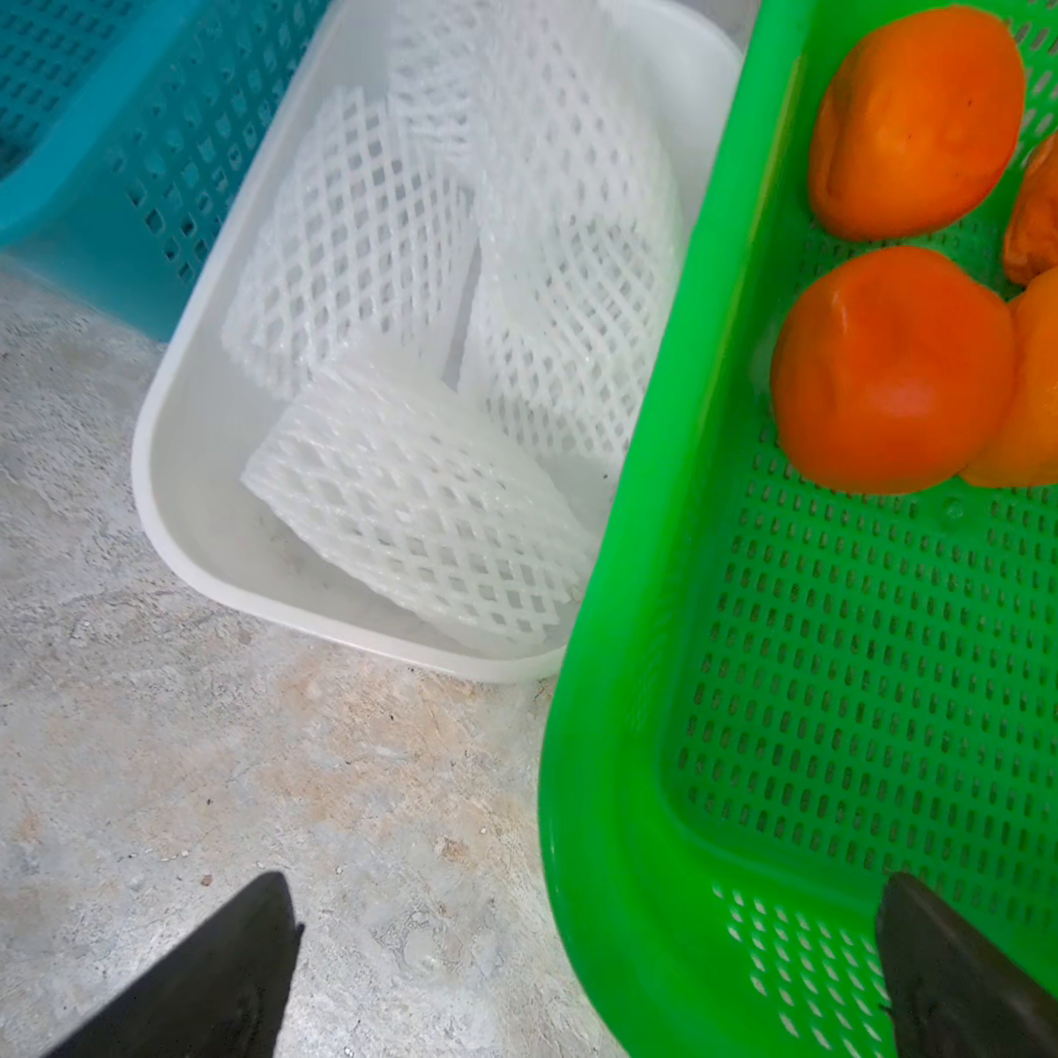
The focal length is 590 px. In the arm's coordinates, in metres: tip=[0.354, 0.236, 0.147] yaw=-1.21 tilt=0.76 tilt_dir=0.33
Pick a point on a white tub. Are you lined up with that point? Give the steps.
White tub: at (160, 441)
Spot straight below the gripper: (576, 860)
Gap right in the image ≈ -0.126 m
Gap up in the image ≈ 0.104 m
Image right, in the arm's axes = (cos(yaw), sin(yaw)) = (cos(-1.21), sin(-1.21)) = (0.353, -0.936)
Image up, in the arm's axes = (-sin(yaw), cos(yaw)) = (0.936, 0.353)
Move = gap right × image right + gap up × image up = -0.126 × (0.353, -0.936) + 0.104 × (0.936, 0.353) = (0.053, 0.155) m
Goal = tip + move = (0.354, 0.236) + (0.053, 0.155) = (0.407, 0.391) m
Length of the move = √(0.053² + 0.155²) = 0.164 m
Lined up (within 0.02 m)? 0.164 ≥ 0.02, so no
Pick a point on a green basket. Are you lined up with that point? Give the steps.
Green basket: at (903, 686)
Spot straight below the gripper: (576, 860)
Gap right in the image ≈ 0.128 m
Gap up in the image ≈ 0.046 m
Image right, in the arm's axes = (cos(yaw), sin(yaw)) = (cos(-1.21), sin(-1.21)) = (0.353, -0.936)
Image up, in the arm's axes = (-sin(yaw), cos(yaw)) = (0.936, 0.353)
Move = gap right × image right + gap up × image up = 0.128 × (0.353, -0.936) + 0.046 × (0.936, 0.353) = (0.088, -0.104) m
Goal = tip + move = (0.354, 0.236) + (0.088, -0.104) = (0.442, 0.132) m
Length of the move = √(0.088² + (-0.104)²) = 0.136 m
Lined up (within 0.02 m)? 0.136 ≥ 0.02, so no
